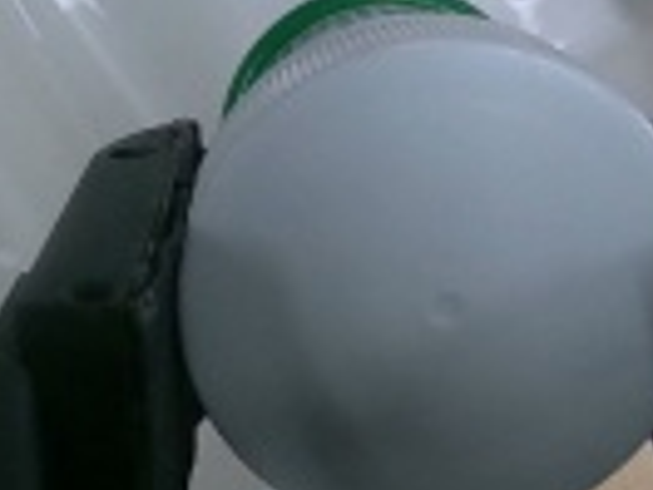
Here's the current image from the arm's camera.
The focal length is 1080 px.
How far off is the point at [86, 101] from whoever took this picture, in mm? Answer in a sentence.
Relative to the camera, the point at [86, 101] sits at a depth of 258 millimetres.
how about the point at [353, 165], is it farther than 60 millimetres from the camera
yes
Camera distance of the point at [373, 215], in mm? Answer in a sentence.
Looking through the camera, the point at [373, 215] is about 84 millimetres away.
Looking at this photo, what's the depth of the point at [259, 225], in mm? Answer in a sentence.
The point at [259, 225] has a depth from the camera of 85 millimetres.
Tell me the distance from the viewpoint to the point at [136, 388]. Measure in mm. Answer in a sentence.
The distance between the lens and the point at [136, 388] is 75 millimetres.
